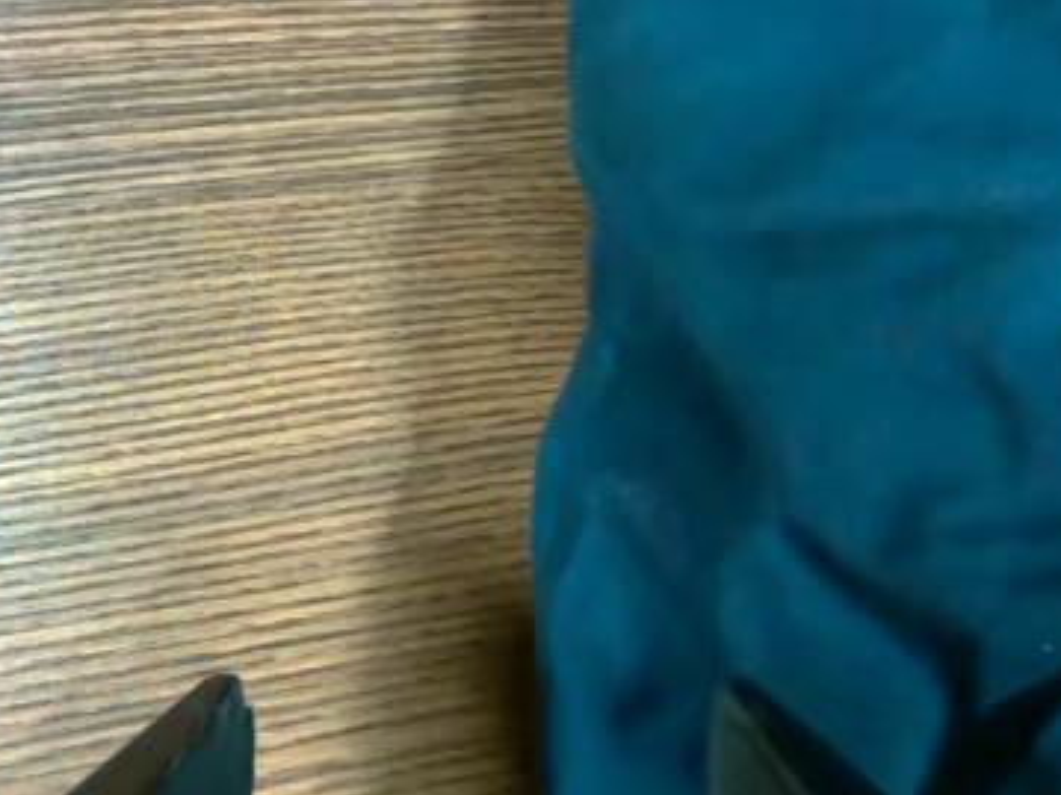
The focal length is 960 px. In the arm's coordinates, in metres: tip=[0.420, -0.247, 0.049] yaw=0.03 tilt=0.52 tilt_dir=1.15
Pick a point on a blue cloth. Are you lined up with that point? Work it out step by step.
Blue cloth: at (991, 444)
Where the gripper would land: (395, 599)
Offset right in the picture: about 0.108 m
Offset up in the picture: about 0.024 m
Picture right, in the arm's axes = (cos(yaw), sin(yaw)) = (cos(0.03), sin(0.03)) = (1.000, 0.030)
Picture up, in the arm's axes = (-sin(yaw), cos(yaw)) = (-0.030, 1.000)
Move = offset right * picture right + offset up * picture up = 0.108 * (1.000, 0.030) + 0.024 * (-0.030, 1.000) = (0.107, 0.027) m
New position = tip + move = (0.420, -0.247) + (0.107, 0.027) = (0.527, -0.220) m
Length of the move = sqrt(0.107^2 + 0.027^2) = 0.110 m
Lined up (within 0.02 m)? 0.110 >= 0.02, so no
